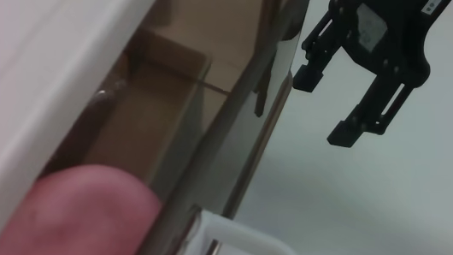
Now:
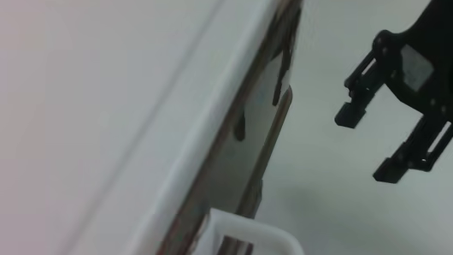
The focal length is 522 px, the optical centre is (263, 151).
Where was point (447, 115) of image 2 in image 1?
[400, 76]
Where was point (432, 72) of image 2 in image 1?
[385, 31]
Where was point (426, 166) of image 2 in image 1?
[379, 129]
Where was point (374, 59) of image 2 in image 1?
[331, 19]
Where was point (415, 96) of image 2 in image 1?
[369, 56]
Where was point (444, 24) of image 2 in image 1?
out of view
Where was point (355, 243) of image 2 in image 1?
[308, 207]
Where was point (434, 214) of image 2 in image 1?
[388, 179]
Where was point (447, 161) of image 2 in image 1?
[403, 127]
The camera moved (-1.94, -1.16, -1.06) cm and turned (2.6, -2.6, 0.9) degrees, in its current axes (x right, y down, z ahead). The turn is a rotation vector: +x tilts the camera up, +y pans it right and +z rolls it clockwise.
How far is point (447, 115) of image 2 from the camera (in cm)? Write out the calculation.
Match in image 1: (400, 76)
Lens distortion: small
With the camera's turn undone = (400, 76) rotated by (-2.6, 2.6, -0.9) degrees = (424, 97)
Shift in x = 424 - 447 = -23 px
Pixels from centre = 424 - 263 = 161 px
Depth = (focal length * move right - pixels from centre * move ahead) / shift = (522 * (-1.94) - 161 * (-1.06)) / (-23) = (-1012.68 - (-170.66)) / (-23) = -842.02 / (-23) = 36.6 cm
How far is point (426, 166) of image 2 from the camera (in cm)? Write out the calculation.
Match in image 1: (379, 129)
Lens distortion: small
With the camera's turn undone = (379, 129) rotated by (-2.6, 2.6, -0.9) degrees = (404, 151)
Shift in x = 404 - 426 = -22 px
Pixels from centre = 404 - 263 = 141 px
Depth = (focal length * move right - pixels from centre * move ahead) / shift = (522 * (-1.94) - 141 * (-1.06)) / (-22) = (-1012.68 - (-149.46)) / (-22) = -863.22 / (-22) = 39.2 cm
